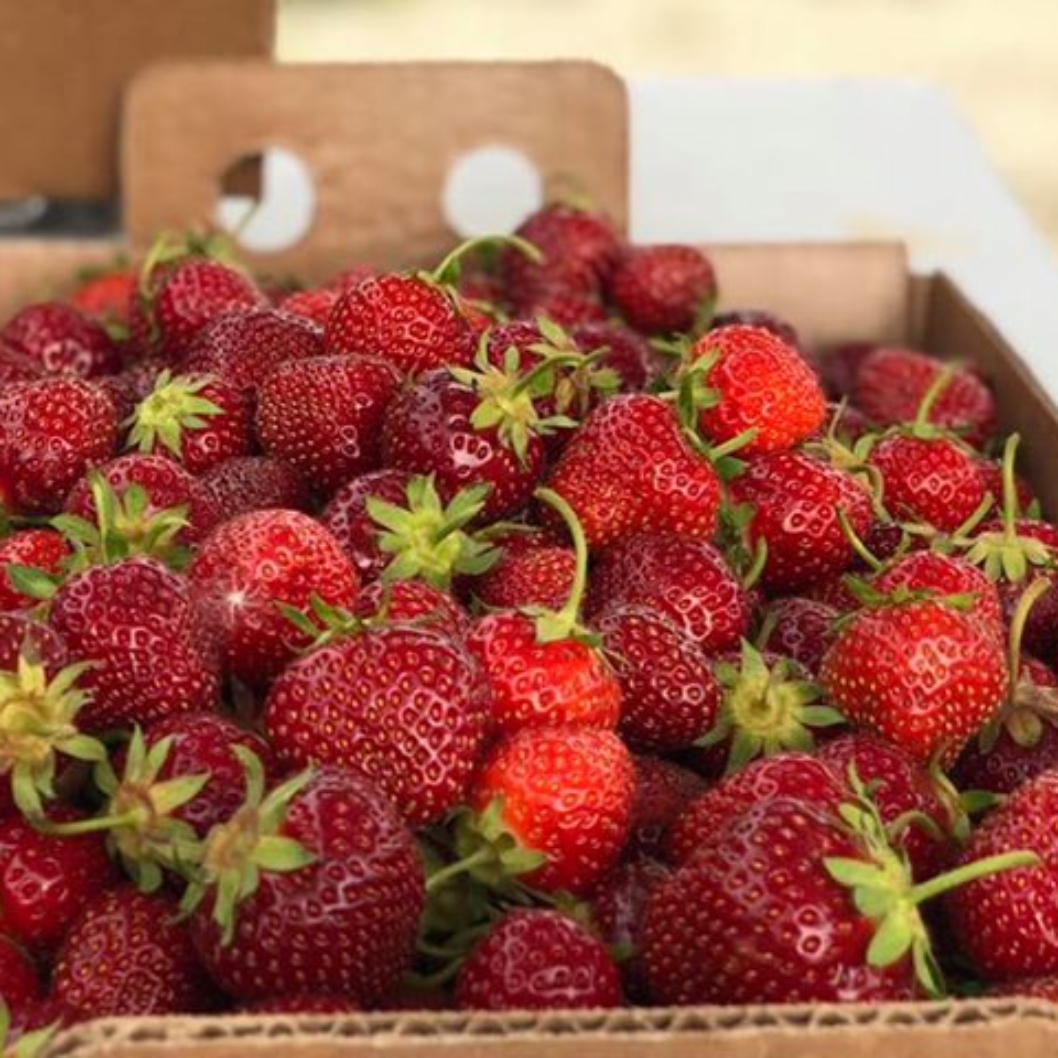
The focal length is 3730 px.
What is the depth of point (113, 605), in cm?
52.3
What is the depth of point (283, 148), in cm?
73.7
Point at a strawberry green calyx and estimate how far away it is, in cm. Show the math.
Position in the image: (904, 893)
Opposite edges: (840, 810), (944, 995)
Size in the image = √((944 − 840)² + (995 − 810)²) = 212 px
True size ≈ 2.8 cm
Distance from the camera = focal length × true size ÷ size in the image = 3730 × 2.8 ÷ 212 = 49.3 cm
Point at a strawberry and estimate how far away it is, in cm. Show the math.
Position in the image: (799, 913)
Opposite edges: (644, 935), (1032, 856)
Size in the image = √((1032 − 644)² + (935 − 856)²) = 396 px
True size ≈ 5.2 cm
Distance from the camera = focal length × true size ÷ size in the image = 3730 × 5.2 ÷ 396 = 49.0 cm
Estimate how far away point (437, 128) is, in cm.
73.9
